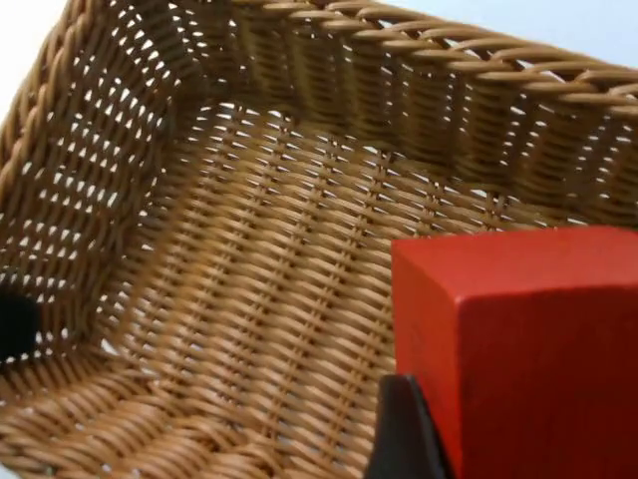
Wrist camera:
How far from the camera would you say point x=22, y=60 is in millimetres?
387

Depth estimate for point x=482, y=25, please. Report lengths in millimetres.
349

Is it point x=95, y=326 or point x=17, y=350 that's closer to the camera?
point x=17, y=350

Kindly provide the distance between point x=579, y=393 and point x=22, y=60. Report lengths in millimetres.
397

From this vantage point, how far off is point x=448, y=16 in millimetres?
352

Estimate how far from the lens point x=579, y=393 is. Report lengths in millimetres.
95

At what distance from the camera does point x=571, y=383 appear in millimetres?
94

